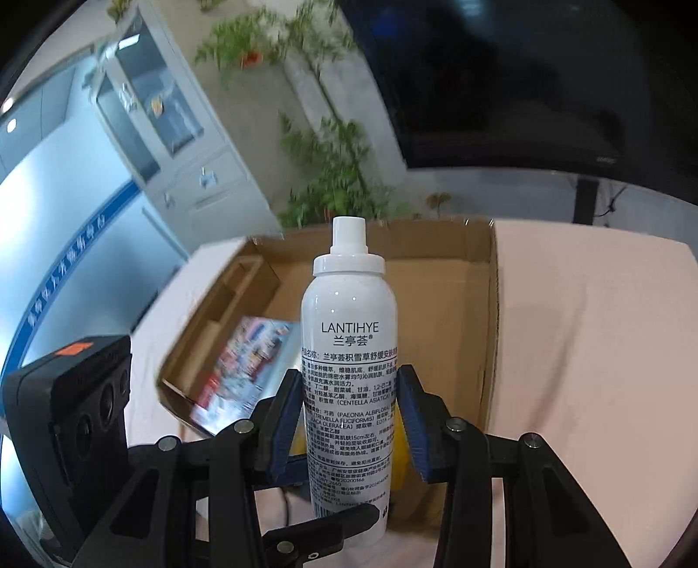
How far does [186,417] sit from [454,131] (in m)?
0.831

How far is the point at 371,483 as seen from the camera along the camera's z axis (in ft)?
0.317

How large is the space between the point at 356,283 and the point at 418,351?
0.878 feet

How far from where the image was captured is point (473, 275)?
1.281 ft

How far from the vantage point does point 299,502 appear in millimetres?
262

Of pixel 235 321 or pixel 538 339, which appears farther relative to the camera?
pixel 235 321

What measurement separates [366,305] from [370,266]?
0.054 feet

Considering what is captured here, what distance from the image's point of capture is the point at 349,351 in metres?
0.097

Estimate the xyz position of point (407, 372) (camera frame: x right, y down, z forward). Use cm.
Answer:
(2.3, 2.9, 10.6)

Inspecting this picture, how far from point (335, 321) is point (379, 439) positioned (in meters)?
0.052

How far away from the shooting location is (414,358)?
342 mm

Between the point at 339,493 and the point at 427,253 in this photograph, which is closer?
the point at 339,493

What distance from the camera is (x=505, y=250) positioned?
0.400 meters

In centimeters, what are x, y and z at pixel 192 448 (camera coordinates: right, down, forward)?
(-4.8, 4.5, 6.4)

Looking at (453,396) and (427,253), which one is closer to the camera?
(453,396)

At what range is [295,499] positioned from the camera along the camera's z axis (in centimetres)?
26.6

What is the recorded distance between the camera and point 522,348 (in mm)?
292
